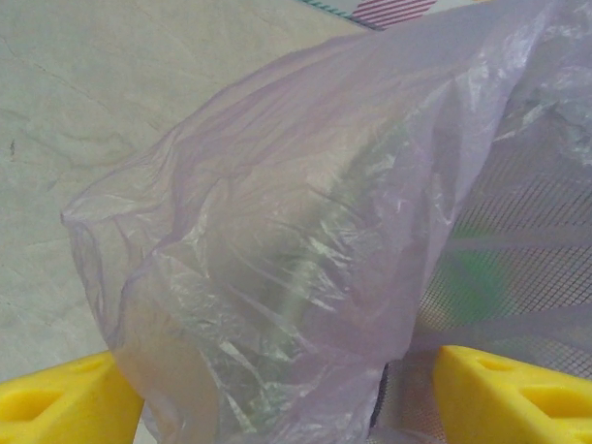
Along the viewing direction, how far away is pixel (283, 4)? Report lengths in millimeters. 461 mm.
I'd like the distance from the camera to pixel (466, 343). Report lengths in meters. 0.316 m.
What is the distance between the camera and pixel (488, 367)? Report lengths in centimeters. 7.9 cm.
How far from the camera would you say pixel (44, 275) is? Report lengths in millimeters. 297 mm.
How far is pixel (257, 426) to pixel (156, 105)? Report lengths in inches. 14.0 in.
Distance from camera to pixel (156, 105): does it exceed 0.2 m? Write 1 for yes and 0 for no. 1
